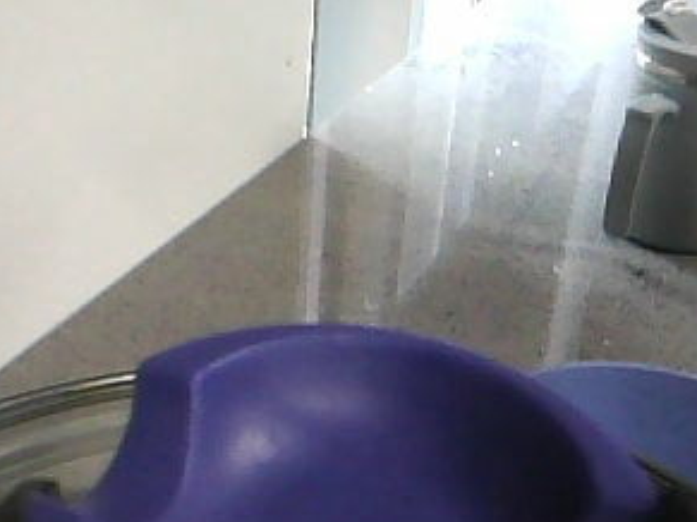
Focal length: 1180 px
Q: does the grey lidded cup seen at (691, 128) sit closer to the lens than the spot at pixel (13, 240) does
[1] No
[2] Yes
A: [1] No
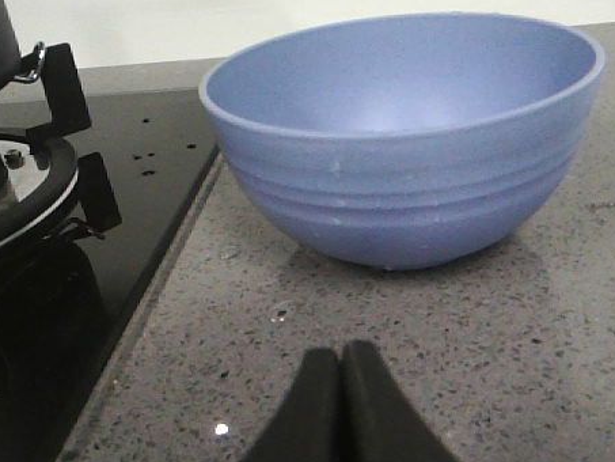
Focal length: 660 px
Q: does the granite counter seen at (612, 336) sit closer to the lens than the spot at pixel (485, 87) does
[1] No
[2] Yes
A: [2] Yes
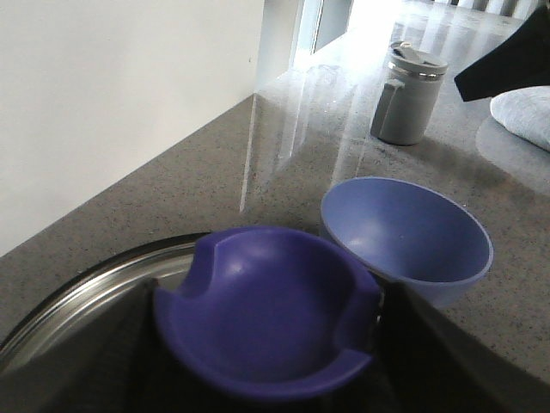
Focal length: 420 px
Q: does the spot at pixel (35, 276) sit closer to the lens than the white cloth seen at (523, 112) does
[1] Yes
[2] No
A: [1] Yes
